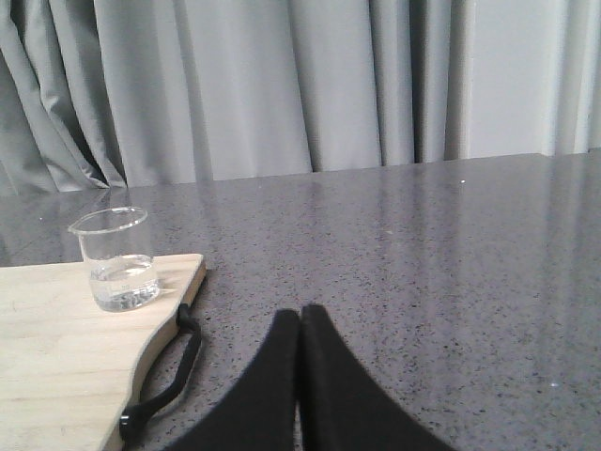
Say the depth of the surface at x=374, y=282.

Depth: 365 millimeters.

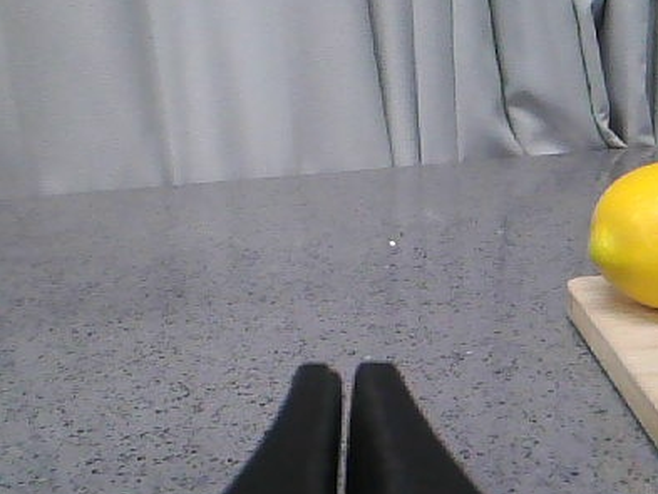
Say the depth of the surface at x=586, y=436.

Depth: 320 millimeters.

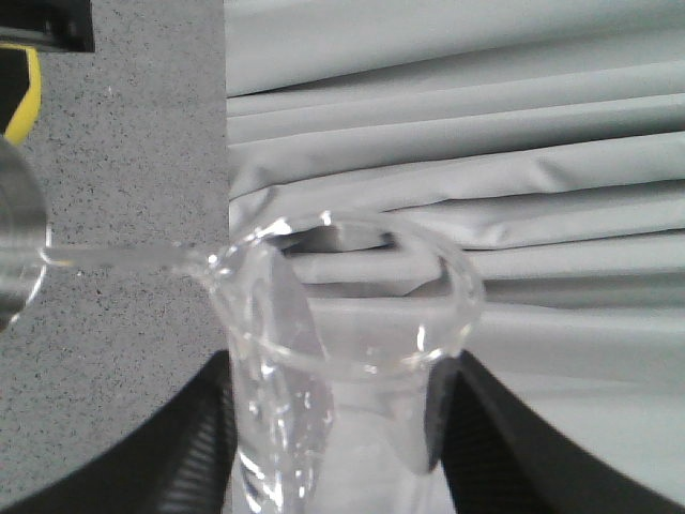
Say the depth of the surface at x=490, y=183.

Depth: 512 millimeters.

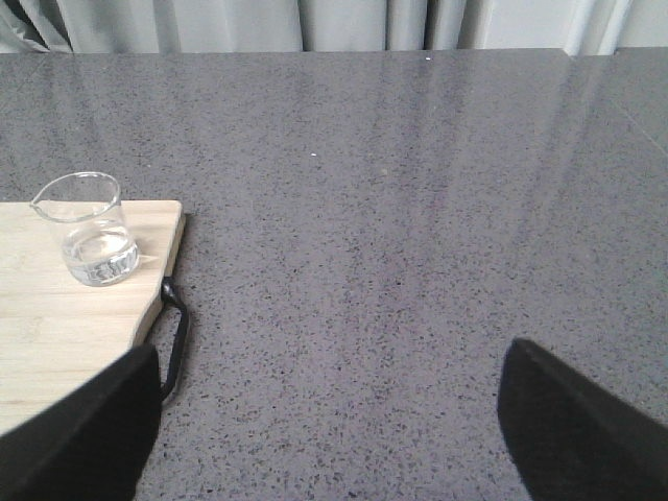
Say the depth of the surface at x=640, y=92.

Depth: 607 millimeters.

